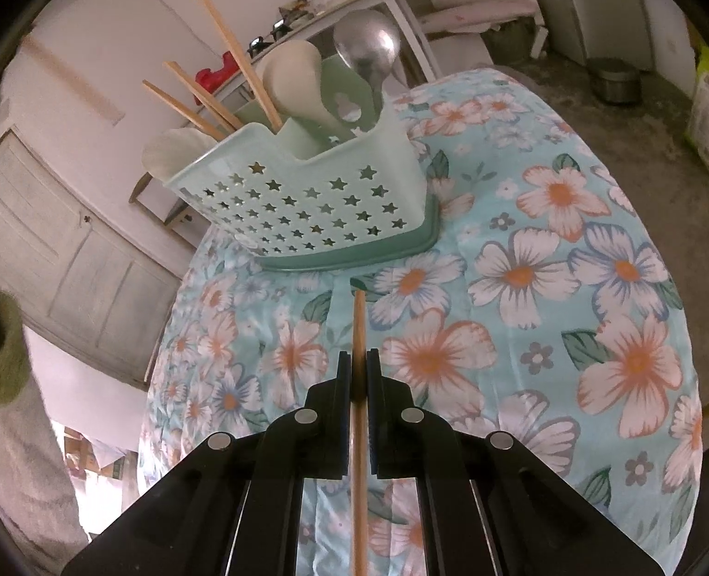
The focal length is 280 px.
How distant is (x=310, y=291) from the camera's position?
0.23 meters

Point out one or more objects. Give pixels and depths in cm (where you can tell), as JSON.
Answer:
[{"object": "mint utensil holder", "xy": [303, 204], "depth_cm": 17.4}, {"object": "floral tablecloth", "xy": [562, 311], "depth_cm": 12.1}, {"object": "metal spoon", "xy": [367, 36]}, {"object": "white spatula", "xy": [294, 81], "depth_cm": 13.6}]

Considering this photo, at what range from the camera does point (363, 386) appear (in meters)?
0.11

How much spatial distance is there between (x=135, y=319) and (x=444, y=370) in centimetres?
199.1

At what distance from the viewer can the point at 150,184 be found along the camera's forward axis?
4.432ft

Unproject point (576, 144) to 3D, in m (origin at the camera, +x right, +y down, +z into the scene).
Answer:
(0.189, -0.125, 0.164)

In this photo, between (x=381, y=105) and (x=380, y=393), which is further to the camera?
(x=381, y=105)

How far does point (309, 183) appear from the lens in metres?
0.16

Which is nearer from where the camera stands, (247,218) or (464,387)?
(464,387)

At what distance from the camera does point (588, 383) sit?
97mm

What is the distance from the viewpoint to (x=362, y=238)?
0.20 meters

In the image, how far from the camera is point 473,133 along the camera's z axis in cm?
21.3

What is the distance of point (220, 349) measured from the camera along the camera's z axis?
0.809 ft

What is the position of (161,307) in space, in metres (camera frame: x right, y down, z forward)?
(-1.334, 0.127, 1.635)

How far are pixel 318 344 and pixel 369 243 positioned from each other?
8.1 centimetres

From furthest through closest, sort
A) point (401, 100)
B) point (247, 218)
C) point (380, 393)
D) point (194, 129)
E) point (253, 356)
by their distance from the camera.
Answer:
point (401, 100) → point (253, 356) → point (247, 218) → point (194, 129) → point (380, 393)

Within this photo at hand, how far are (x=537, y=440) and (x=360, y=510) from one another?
0.284ft

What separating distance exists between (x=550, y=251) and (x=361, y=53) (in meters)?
0.15
